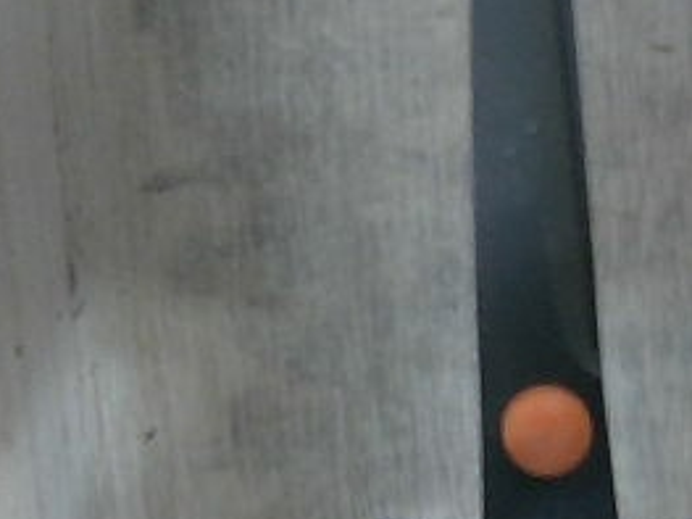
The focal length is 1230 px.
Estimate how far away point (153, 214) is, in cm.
20.1
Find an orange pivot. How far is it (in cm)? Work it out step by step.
Pixel: (545, 420)
Endpoints: (547, 385), (547, 478)
Size in pixels = 478 − 385 = 93 px
True size ≈ 1.0 cm
Distance from the camera = focal length × true size / size in pixels = 1230 × 1.0 / 93 = 13.2 cm
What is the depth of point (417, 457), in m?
0.205
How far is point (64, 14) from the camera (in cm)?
19.7
